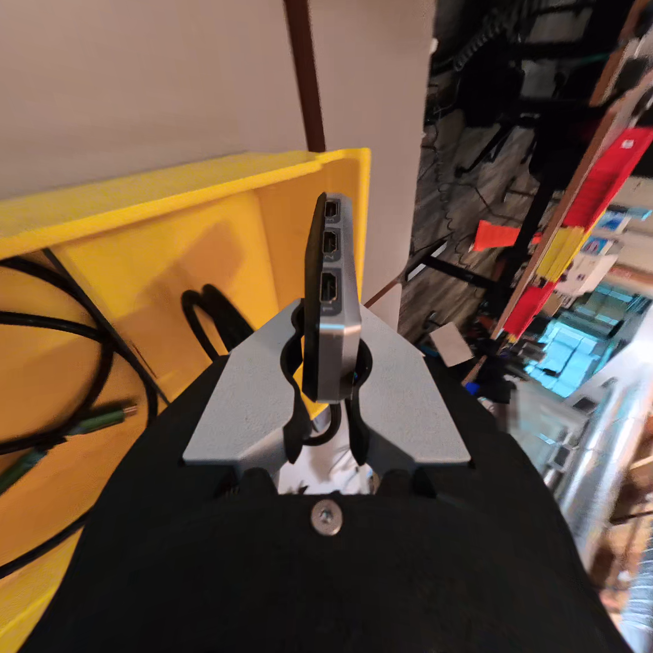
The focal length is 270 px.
Distance of the switch seen at column 334, row 293 from the lens? Tell me briefly.
I'd estimate 9.5 centimetres.

What depth does the camera see the surface at column 384, row 191 at? Tell me briefly.
I'd estimate 33.6 centimetres.

Compared with the surface at column 256, row 467, is the surface at column 340, row 613 closer to the camera? (yes/no)
Yes.

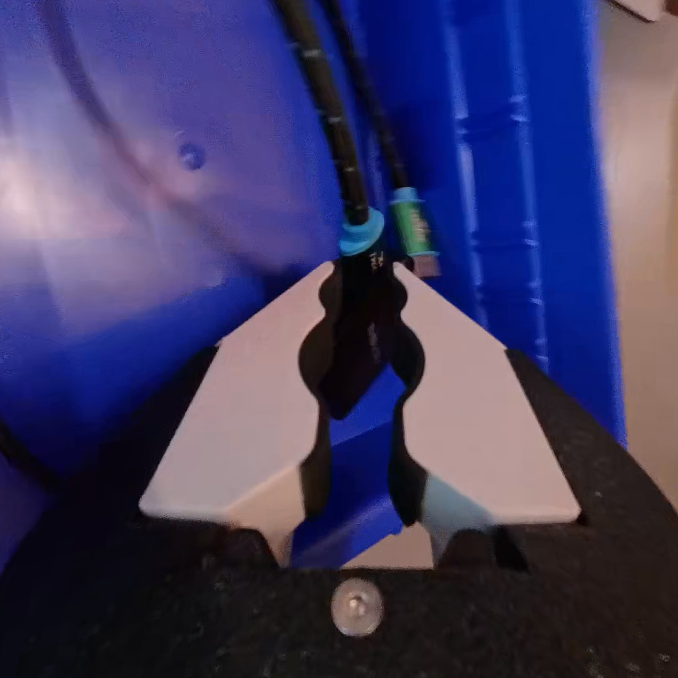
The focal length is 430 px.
Distance of the green metal shell seen at column 412, row 229 from the lens? Tell me briefly.
I'd estimate 17.5 centimetres.

What depth does the camera see the light-blue collar seen at column 361, row 235 at? Tell me briefly.
I'd estimate 12.7 centimetres.

Compared with the blue bin seen at column 80, row 87, is the surface at column 286, row 481 closer to the camera? (yes/no)
Yes.

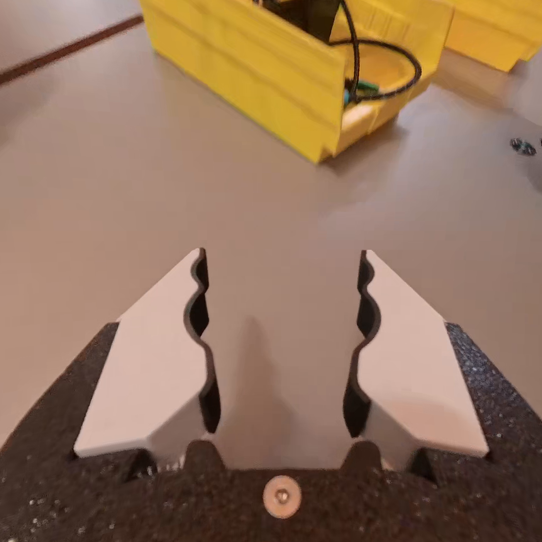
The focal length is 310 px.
Distance of the grey table seen at column 75, row 234 from the lens? Tell me briefly.
I'd estimate 24.8 centimetres.

What depth does the camera see the surface at column 369, row 456 at? Tell me briefly.
I'd estimate 5.6 centimetres.

Compared with the surface at column 346, row 125, is the surface at column 146, row 302 closer to the camera? (yes/no)
Yes.

